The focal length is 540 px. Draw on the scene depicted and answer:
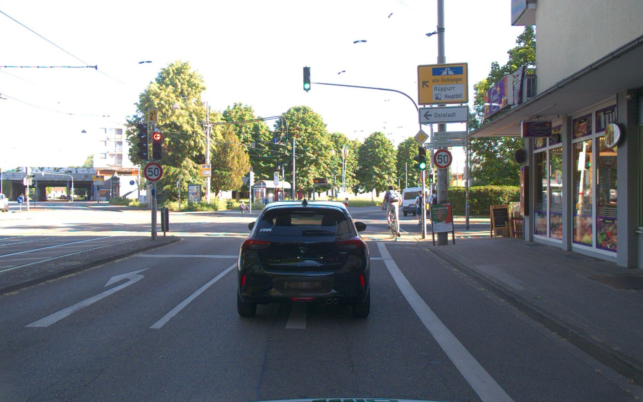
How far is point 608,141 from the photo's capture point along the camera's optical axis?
10619mm

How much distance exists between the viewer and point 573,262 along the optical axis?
10.8 m

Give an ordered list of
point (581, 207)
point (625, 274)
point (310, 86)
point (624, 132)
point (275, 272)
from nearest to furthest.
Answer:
point (275, 272), point (625, 274), point (624, 132), point (581, 207), point (310, 86)

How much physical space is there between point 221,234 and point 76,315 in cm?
1412

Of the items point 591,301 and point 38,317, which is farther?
point 591,301

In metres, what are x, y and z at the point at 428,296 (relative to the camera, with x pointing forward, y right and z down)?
(8.40, 1.58, 1.47)

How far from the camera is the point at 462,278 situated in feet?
33.3

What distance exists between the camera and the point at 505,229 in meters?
19.2

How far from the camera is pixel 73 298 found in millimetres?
7906

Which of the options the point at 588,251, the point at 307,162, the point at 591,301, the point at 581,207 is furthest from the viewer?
the point at 307,162

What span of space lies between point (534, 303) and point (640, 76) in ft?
14.5

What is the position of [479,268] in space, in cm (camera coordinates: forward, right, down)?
(1065, 301, 133)

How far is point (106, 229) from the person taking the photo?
80.1 feet

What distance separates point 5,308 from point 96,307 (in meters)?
1.19

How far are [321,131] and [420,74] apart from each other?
194 feet

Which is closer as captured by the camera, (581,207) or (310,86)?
(581,207)

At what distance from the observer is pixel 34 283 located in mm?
8878

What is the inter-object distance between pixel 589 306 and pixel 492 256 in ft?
18.2

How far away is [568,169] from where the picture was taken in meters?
13.1

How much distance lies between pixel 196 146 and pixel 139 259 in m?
47.7

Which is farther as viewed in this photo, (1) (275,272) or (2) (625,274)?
(2) (625,274)

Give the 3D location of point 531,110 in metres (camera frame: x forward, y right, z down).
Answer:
(12.45, 4.71, -1.92)

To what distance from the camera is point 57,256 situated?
1364 cm
